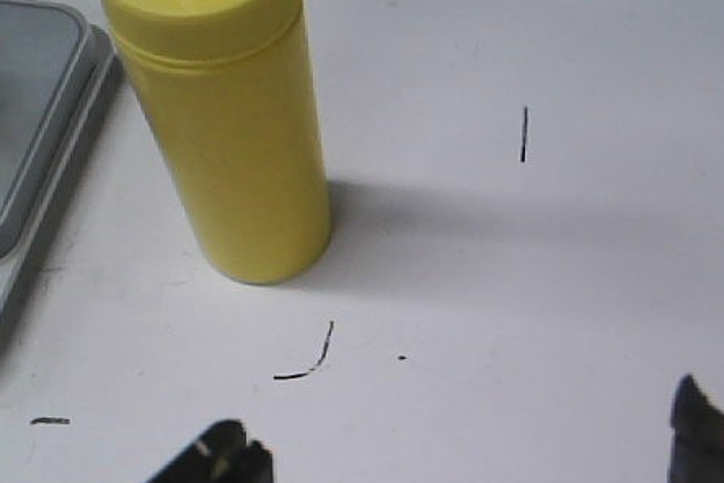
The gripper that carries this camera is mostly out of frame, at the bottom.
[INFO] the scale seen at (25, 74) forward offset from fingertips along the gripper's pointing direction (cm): 28.8
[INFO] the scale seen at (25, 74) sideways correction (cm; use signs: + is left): 20.6
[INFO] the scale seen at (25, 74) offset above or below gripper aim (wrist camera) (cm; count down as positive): -1.5
